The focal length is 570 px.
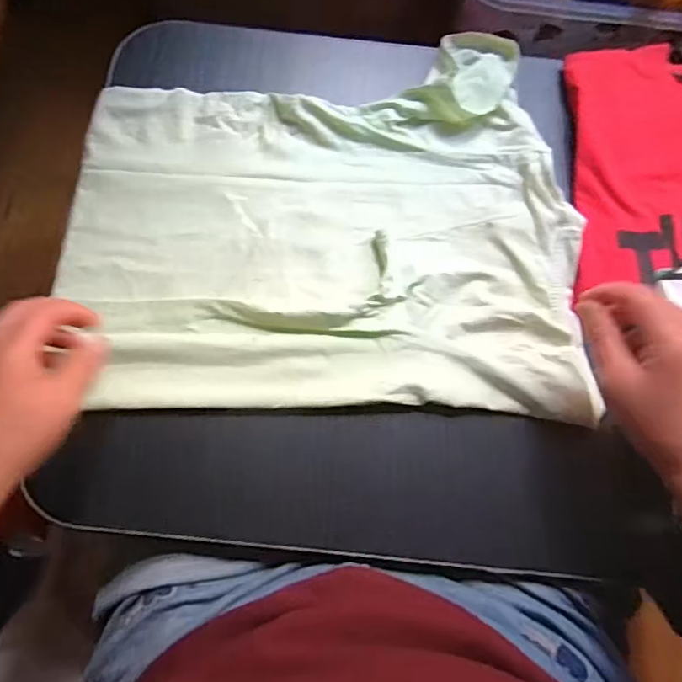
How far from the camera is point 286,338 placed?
0.48m

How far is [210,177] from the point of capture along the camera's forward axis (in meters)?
0.51

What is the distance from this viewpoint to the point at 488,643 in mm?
341

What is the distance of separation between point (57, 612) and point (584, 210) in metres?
0.66

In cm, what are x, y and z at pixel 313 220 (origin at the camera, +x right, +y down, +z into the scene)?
(-2.6, -11.2, 50.9)

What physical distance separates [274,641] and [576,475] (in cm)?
29.9

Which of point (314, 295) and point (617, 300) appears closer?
point (617, 300)

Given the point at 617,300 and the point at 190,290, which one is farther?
the point at 190,290

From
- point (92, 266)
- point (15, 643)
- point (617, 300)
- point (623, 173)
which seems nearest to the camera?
point (617, 300)

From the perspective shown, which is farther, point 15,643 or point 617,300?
point 15,643

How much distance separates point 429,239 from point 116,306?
0.920ft

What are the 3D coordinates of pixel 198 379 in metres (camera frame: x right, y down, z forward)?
(-0.118, 0.029, 0.469)

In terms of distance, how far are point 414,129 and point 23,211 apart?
66.2cm

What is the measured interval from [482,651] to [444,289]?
0.27 metres

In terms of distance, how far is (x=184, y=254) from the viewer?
497 mm

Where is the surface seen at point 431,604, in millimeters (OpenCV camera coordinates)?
(53, 157, 371)

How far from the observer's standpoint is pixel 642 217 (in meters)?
0.53

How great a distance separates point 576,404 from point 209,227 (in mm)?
345

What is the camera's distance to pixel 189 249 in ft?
1.64

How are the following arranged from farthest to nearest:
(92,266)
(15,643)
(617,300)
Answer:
1. (15,643)
2. (92,266)
3. (617,300)

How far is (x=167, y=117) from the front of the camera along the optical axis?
52.1 cm

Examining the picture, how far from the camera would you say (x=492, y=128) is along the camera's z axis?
553 millimetres

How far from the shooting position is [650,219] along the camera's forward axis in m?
0.53
